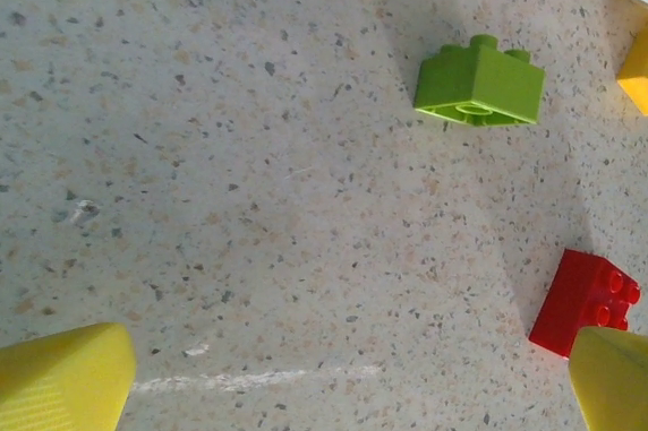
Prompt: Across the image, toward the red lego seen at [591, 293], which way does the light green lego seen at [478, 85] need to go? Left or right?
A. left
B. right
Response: B

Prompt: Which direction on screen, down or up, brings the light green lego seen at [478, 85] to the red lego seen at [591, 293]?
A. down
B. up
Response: A

